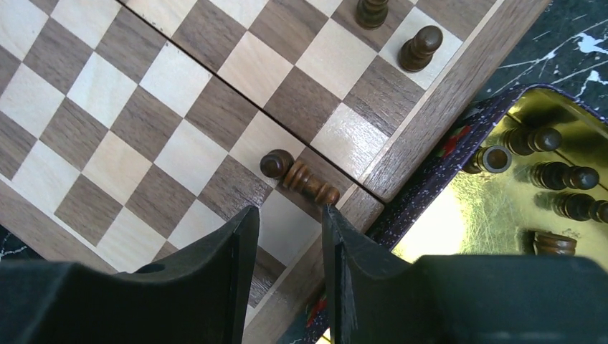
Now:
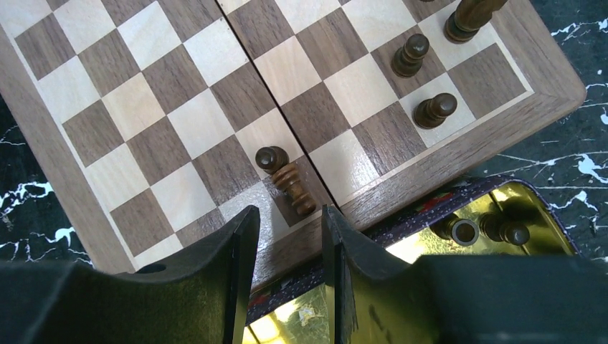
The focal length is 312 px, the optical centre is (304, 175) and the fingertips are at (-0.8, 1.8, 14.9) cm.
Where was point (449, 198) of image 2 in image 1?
[469, 132]
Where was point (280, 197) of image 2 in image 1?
[299, 198]
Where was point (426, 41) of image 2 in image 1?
out of view
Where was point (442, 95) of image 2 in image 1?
[424, 30]
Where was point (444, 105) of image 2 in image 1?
[429, 39]
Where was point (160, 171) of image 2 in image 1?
[170, 220]
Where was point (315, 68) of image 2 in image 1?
[281, 56]
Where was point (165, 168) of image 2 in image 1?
[174, 216]
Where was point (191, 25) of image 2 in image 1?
[140, 62]
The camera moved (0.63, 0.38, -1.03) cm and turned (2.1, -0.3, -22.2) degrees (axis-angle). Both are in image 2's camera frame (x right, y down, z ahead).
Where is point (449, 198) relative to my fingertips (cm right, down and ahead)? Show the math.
Match in image 1: (469, 132)
Lens distortion: small
Without the rotation = (469, 132) rotated by (-2.1, 0.3, 22.2) degrees = (473, 209)
Shift in x = 473 - 449 = 24 px
Pixels from centre = 473 - 304 = 169 px
Depth = (focal length * move right - pixels from centre * move ahead) / shift = (312 * 0.63 - 169 * (-1.03)) / 24 = (196.56 - (-174.07)) / 24 = 370.63 / 24 = 15.4 cm
Right of the camera = (x - centre x) * depth / focal length = (449 - 304) * 15.4 / 312 = 7.2 cm
Down from the camera = (y - centre y) * depth / focal length = (198 - 175) * 15.4 / 312 = 1.1 cm
From the fingertips = (right, down, depth) - fingertips = (7.2, 1.1, 15.4) - (-0.8, 1.8, 14.9) = (8.0, -0.7, 0.5) cm
Would closing now pinch that exact spot? no
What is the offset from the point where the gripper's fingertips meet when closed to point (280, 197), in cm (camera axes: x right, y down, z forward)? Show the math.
Match in image 1: (299, 198)
Lens distortion: small
Without the rotation = (299, 198) rotated by (-2.1, 0.3, 22.2) degrees = (290, 206)
Shift in x = 290 - 280 = 10 px
Pixels from centre = 290 - 304 = -14 px
Depth = (focal length * move right - pixels from centre * move ahead) / shift = (312 * 0.63 - (-14) * (-1.03)) / 10 = (196.56 - 14.42) / 10 = 182.14 / 10 = 18.2 cm
Right of the camera = (x - centre x) * depth / focal length = (280 - 304) * 18.2 / 312 = -1.4 cm
Down from the camera = (y - centre y) * depth / focal length = (197 - 175) * 18.2 / 312 = 1.3 cm
From the fingertips = (right, down, depth) - fingertips = (-1.4, 1.3, 18.2) - (-0.8, 1.8, 14.9) = (-0.6, -0.5, 3.3) cm
Would closing now pinch that exact spot? no
